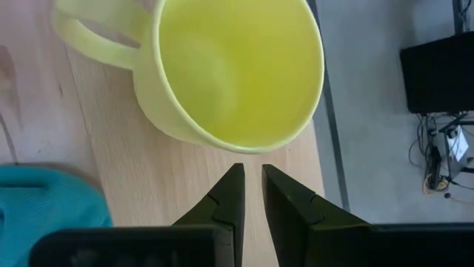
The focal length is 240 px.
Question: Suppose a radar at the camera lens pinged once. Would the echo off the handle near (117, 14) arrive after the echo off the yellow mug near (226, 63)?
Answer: No.

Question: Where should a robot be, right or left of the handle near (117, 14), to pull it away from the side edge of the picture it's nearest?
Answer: Right.

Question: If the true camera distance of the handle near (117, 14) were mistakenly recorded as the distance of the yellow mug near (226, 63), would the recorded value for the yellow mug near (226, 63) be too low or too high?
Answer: Too low.

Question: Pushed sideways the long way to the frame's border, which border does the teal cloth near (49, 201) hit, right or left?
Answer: Right.

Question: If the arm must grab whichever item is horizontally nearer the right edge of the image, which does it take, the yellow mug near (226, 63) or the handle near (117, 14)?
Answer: The yellow mug.

